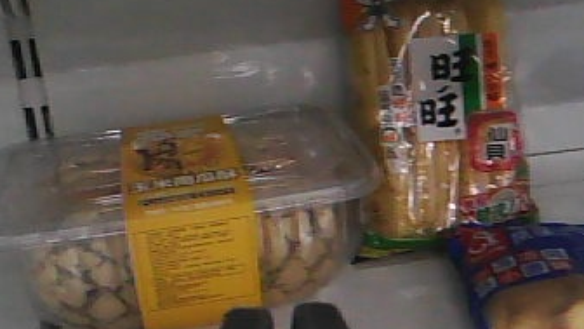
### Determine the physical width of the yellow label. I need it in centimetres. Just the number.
7.2

